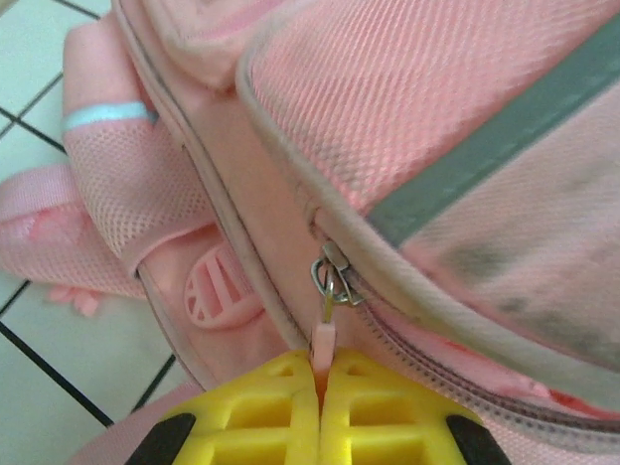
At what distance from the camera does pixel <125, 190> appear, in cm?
The depth is 18.3 cm.
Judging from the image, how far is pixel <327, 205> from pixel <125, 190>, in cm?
It's about 13.5 cm.
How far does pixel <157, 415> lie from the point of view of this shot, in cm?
It's 17.7 cm away.
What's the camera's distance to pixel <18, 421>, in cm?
I'd estimate 19.1 cm.
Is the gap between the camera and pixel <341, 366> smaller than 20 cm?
yes
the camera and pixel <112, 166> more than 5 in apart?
yes
